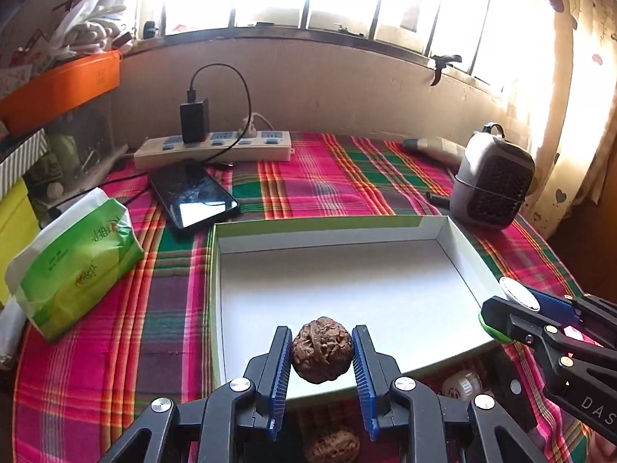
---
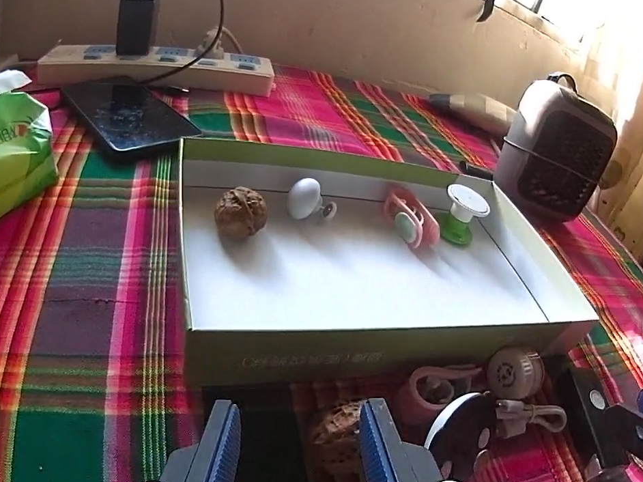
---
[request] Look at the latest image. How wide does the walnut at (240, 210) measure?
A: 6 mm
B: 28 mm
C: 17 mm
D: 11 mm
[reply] B
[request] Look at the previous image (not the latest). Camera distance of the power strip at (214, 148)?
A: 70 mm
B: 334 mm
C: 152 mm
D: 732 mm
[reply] B
